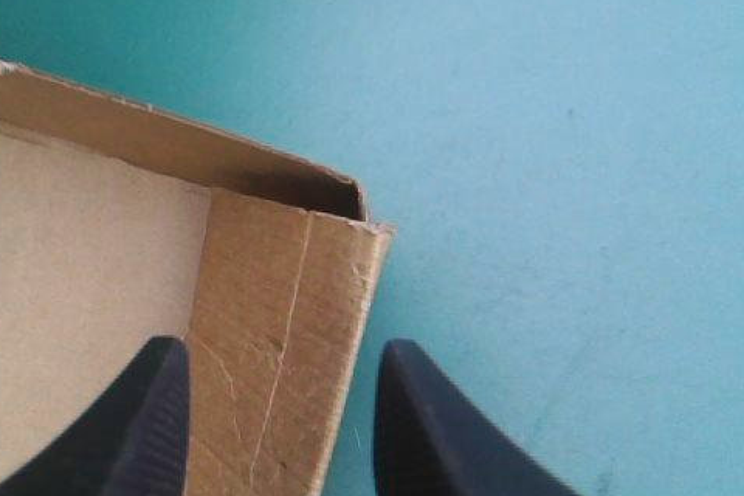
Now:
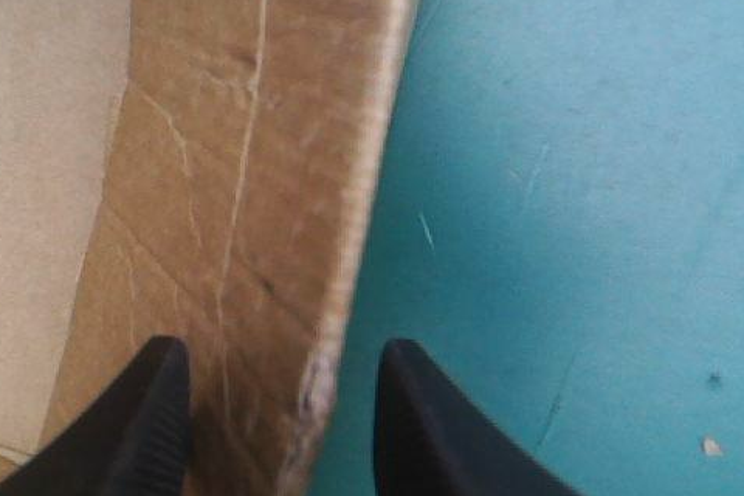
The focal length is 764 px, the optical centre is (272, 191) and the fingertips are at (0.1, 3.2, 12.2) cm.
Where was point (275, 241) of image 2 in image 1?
[288, 442]
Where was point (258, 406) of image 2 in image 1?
out of view
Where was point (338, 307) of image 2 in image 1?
[320, 475]
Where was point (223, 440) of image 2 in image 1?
out of view
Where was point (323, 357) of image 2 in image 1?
out of view
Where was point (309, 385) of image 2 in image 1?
out of view
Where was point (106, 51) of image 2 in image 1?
[159, 299]
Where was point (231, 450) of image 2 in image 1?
out of view
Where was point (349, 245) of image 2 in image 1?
[327, 447]
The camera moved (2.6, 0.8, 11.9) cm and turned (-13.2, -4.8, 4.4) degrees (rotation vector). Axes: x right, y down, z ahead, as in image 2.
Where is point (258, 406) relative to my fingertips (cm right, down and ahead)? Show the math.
Same point in image 1: out of view, so can't triangulate
Depth by eye ≈ 11.5 cm
Right of the camera = (x − centre x) × depth ÷ focal length = (258 − 272) × 11.5 ÷ 764 = -0.2 cm
Down from the camera = (y − centre y) × depth ÷ focal length = (406 − 191) × 11.5 ÷ 764 = 3.2 cm
From the fingertips = (right, down, depth) − fingertips = (-0.2, 3.2, 11.5) − (0.1, 3.2, 12.2) = (-0.3, 0.0, -0.7) cm
Is that point where the fingertips would close? yes
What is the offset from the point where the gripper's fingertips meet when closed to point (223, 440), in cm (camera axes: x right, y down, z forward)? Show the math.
Same point in image 1: out of view, so can't triangulate
Depth by eye ≈ 12.3 cm
Right of the camera = (x − centre x) × depth ÷ focal length = (223 − 272) × 12.3 ÷ 764 = -0.8 cm
Down from the camera = (y − centre y) × depth ÷ focal length = (440 − 191) × 12.3 ÷ 764 = 4.0 cm
From the fingertips = (right, down, depth) − fingertips = (-0.8, 4.0, 12.3) − (0.1, 3.2, 12.2) = (-0.9, 0.8, 0.1) cm
Is that point where the fingertips would close? yes
